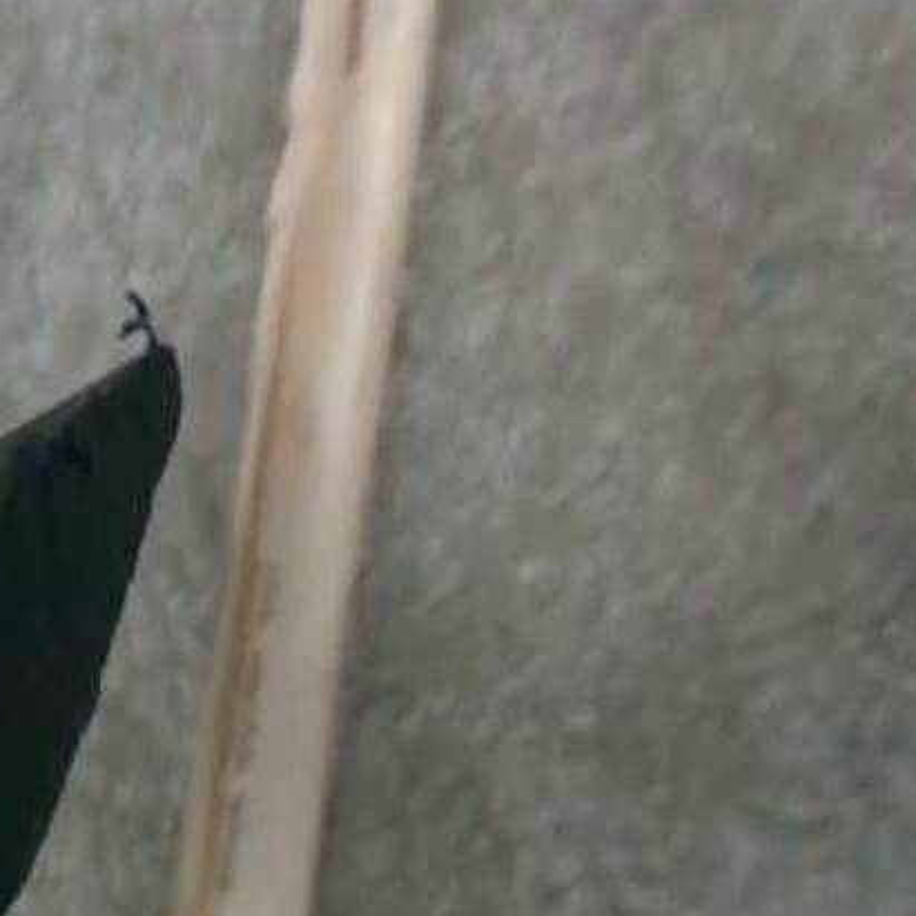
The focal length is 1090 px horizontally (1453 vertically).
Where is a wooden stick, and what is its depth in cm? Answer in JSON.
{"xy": [337, 212], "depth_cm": 13.6}
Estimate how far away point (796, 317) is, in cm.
14.3
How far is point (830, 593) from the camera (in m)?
0.137
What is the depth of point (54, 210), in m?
0.157
